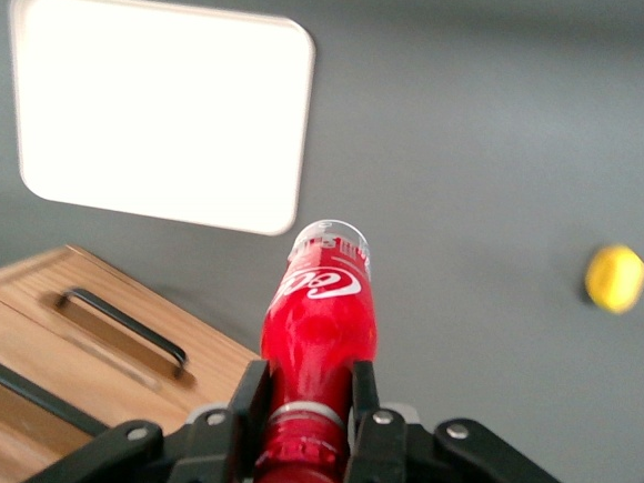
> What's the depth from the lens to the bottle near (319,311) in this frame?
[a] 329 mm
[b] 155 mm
b
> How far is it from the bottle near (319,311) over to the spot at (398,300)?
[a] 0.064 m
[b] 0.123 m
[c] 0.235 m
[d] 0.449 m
d
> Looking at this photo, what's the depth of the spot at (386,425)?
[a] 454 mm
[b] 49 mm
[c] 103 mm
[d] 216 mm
c
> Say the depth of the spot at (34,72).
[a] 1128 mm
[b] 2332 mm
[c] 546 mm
c
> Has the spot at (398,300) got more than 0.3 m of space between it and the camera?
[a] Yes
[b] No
a
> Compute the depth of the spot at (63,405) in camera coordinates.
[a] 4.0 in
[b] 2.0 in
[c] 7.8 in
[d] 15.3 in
d
